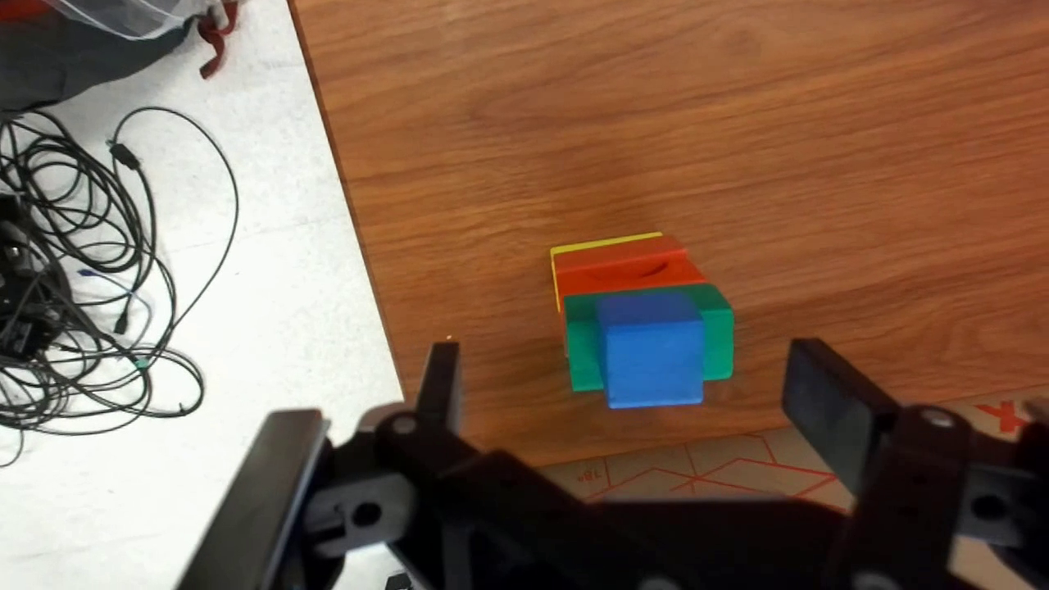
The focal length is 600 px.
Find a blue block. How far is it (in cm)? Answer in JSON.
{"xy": [650, 322], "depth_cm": 19.5}
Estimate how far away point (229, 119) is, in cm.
104.7
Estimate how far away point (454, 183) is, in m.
0.325
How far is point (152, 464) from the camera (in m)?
1.283
